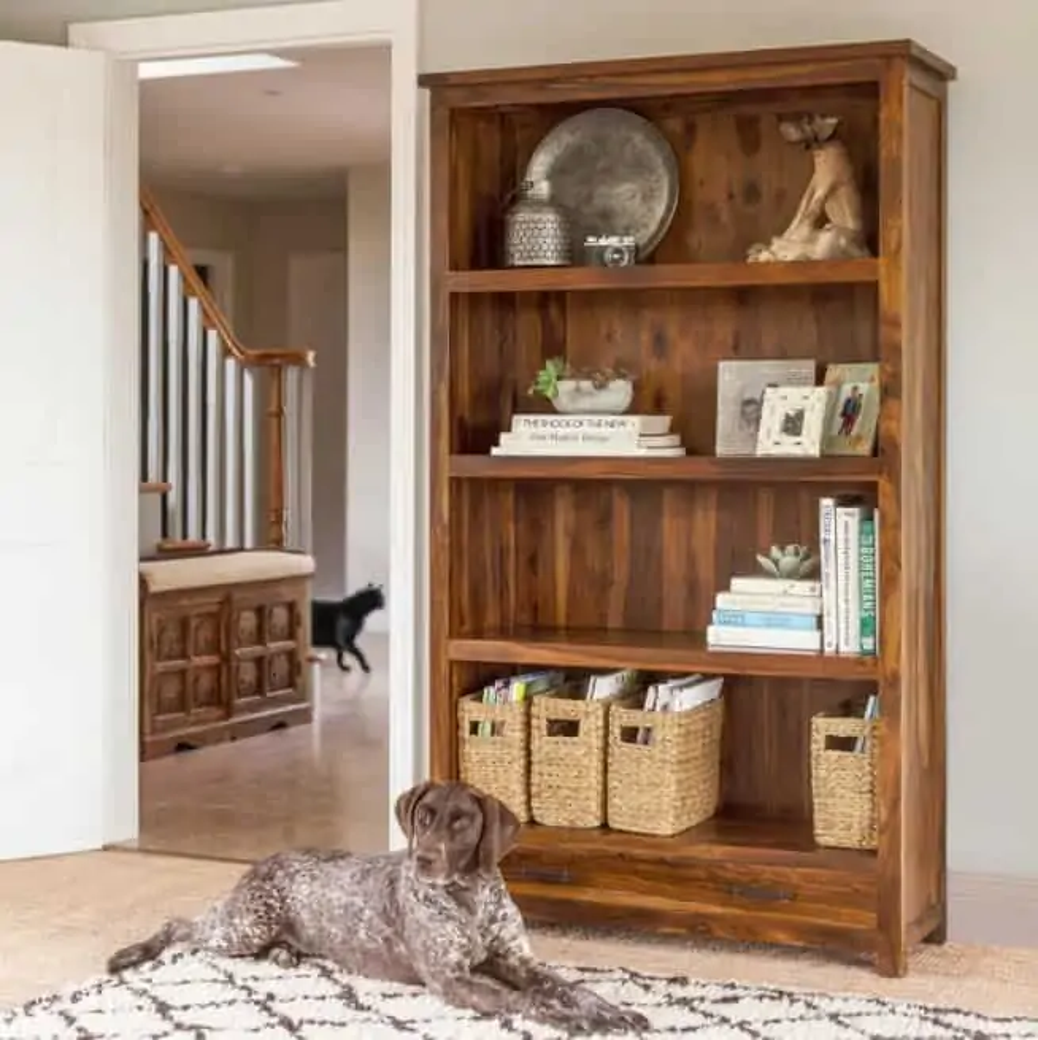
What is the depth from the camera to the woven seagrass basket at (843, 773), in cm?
431.2
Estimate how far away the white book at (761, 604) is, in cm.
431.6
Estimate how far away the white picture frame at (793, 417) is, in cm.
428.5
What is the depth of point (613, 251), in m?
4.50
